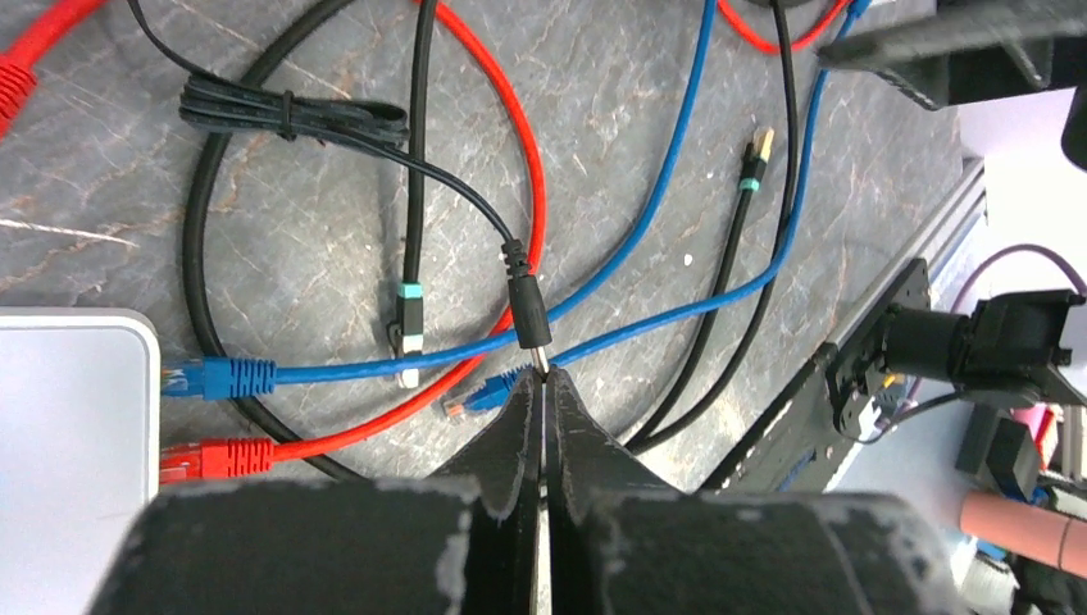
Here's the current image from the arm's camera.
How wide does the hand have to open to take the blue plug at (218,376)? About 14mm
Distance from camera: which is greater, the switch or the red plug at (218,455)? The red plug
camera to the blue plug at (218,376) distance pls About 179mm
